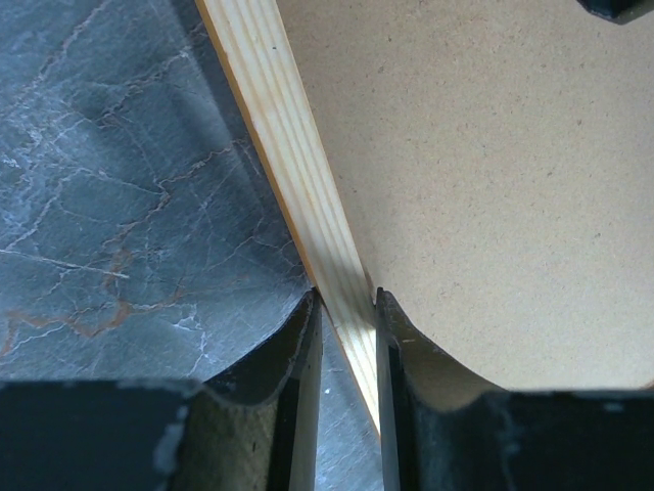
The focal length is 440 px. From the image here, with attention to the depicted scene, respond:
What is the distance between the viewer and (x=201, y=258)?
0.137m

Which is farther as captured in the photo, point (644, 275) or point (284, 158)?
point (644, 275)

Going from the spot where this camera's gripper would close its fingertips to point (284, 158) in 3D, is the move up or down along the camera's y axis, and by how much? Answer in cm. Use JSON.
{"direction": "up", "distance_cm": 4.2}

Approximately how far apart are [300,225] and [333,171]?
0.021m

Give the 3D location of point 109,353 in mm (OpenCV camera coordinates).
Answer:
(-67, 33, 141)

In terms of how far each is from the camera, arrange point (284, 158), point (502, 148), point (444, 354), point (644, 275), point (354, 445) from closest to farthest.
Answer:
point (444, 354) → point (284, 158) → point (502, 148) → point (354, 445) → point (644, 275)

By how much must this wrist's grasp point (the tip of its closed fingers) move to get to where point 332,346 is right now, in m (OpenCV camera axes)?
(-0.005, 0.020, 0.023)

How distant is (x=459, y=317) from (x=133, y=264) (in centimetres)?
12.8

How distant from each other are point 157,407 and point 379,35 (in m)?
0.117

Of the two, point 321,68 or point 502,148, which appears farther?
point 502,148

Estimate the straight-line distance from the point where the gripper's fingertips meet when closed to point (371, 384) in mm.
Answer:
38

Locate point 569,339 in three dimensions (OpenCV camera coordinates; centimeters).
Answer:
(12.8, 4.9, 22.4)

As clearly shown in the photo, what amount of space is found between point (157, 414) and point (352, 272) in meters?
0.111

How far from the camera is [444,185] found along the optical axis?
154 mm

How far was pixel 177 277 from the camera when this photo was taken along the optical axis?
0.138 m

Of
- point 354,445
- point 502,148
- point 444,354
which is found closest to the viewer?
point 444,354

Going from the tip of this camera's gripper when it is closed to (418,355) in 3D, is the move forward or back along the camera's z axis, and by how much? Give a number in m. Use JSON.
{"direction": "back", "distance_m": 0.059}

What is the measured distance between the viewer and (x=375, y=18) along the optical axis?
0.396 feet

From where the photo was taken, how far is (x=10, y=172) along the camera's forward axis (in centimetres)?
11.1

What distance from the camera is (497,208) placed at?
6.59 inches

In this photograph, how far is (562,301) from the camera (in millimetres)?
208

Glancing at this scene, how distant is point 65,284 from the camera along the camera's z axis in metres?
0.127

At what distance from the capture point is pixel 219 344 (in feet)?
0.504

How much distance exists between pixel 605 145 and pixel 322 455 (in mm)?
181

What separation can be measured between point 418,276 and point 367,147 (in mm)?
57

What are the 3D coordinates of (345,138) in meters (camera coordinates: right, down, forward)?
(0.006, -0.032, 0.133)

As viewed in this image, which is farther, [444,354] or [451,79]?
[451,79]
